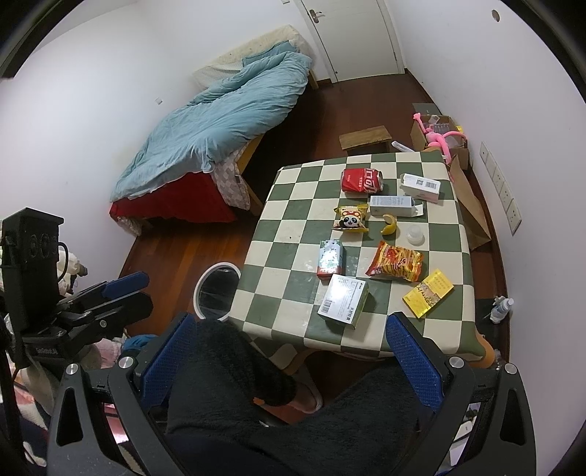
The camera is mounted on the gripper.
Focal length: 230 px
If you measured from the camera, how much farther would the spot at (x=249, y=111) be than the red can located at (x=362, y=179)?
Answer:
Roughly 48.3 cm.
Compare the depth of the white-rimmed bin located at (x=215, y=289) and the orange chip bag located at (x=395, y=261). Which is farther?
Answer:
The white-rimmed bin.
Out of the spot at (x=288, y=401) and the yellow packet located at (x=427, y=292), which one is the farther away?
Answer:
The spot at (x=288, y=401).
In terms of distance from the camera, does the panda snack bag located at (x=351, y=218) exceed the green-and-white checkered table located at (x=293, y=227)? True or false?
Answer:
False.
How far are the red can located at (x=362, y=179) and the spot at (x=230, y=115) from each other?
Answer:
Roughly 85.4 cm.
